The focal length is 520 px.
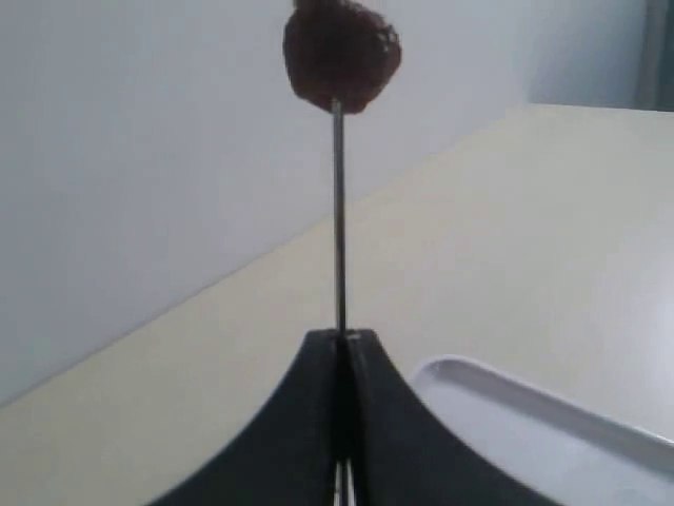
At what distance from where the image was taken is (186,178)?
513mm

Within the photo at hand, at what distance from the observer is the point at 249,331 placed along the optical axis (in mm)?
479

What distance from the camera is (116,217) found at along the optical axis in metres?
0.475

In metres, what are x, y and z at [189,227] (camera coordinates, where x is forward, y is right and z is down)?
(0.530, -0.149, -0.002)

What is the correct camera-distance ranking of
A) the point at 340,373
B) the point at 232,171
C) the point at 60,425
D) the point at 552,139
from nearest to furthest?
the point at 340,373
the point at 60,425
the point at 232,171
the point at 552,139

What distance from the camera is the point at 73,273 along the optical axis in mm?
461

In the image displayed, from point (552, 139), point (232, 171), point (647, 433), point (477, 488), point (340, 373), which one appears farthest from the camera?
point (552, 139)

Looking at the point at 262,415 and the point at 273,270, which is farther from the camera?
the point at 273,270

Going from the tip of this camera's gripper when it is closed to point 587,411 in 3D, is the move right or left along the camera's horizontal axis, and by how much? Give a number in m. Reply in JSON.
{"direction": "right", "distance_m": 0.160}

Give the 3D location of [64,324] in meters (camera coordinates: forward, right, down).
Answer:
(0.466, -0.241, 0.084)

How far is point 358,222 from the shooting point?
643 mm

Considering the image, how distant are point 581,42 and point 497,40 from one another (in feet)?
0.937

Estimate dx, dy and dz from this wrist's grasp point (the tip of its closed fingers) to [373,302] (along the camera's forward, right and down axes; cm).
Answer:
(36.8, 3.5, 3.6)

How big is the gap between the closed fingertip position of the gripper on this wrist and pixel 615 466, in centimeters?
26.2

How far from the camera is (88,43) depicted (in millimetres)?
421

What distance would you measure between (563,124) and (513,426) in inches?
24.59

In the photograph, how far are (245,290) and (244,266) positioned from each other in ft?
0.168

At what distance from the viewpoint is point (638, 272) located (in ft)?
1.510

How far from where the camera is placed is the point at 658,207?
555mm

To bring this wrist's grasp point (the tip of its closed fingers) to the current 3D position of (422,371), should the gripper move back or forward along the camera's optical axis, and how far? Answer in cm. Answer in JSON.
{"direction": "forward", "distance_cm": 26.8}

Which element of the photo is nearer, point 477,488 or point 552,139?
point 477,488

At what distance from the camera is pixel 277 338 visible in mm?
462

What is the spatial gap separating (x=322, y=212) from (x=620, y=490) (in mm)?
442

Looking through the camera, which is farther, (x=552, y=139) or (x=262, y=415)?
(x=552, y=139)

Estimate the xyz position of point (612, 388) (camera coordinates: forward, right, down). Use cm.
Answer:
(35.2, 18.7, 10.7)

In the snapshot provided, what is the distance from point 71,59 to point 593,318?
46.3cm
